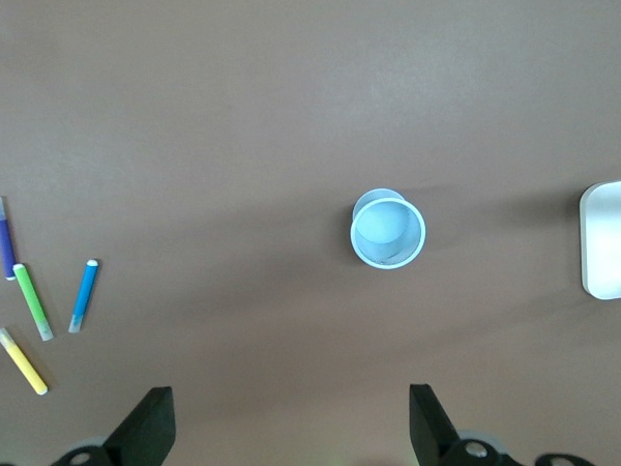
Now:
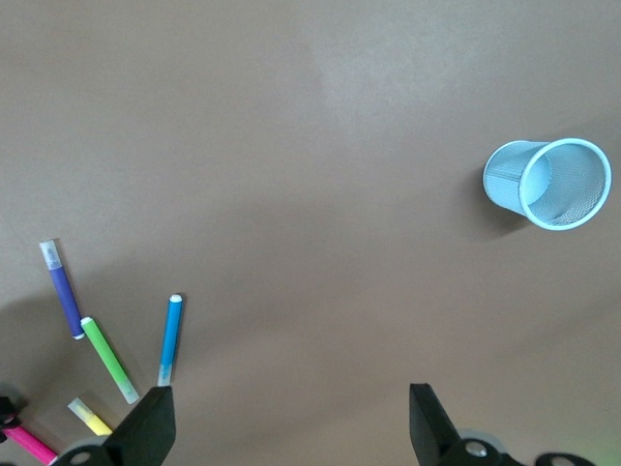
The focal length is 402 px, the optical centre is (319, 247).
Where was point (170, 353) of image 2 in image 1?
[82, 306]
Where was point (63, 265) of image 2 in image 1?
[7, 218]
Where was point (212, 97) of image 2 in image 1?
[143, 108]
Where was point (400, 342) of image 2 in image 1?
[269, 334]
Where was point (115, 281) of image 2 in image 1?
[46, 239]
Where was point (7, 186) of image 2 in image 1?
out of view
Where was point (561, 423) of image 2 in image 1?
[397, 429]
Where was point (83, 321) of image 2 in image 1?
[15, 266]
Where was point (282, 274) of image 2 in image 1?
[180, 260]
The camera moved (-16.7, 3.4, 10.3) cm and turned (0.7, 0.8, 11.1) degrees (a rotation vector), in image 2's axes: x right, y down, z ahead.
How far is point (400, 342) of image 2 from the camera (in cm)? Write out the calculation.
In image 1: (269, 334)
Lens distortion: small
Corrected for the turn = (269, 334) rotated by (-0.7, -0.8, -11.1) degrees = (281, 348)
Parallax in x = 281 − 400 = -119 px
Pixels from centre = 281 − 319 = -38 px
Depth = (focal length × move right − pixels from centre × move ahead) ÷ parallax = (402 × (-16.7) − (-38) × 10.3) ÷ (-119) = (-6713.4 − (-391.4)) ÷ (-119) = -6322 ÷ (-119) = 53.1 cm
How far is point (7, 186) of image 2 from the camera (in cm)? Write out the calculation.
In image 1: out of view, so can't triangulate
Estimated depth ≈ 48.1 cm
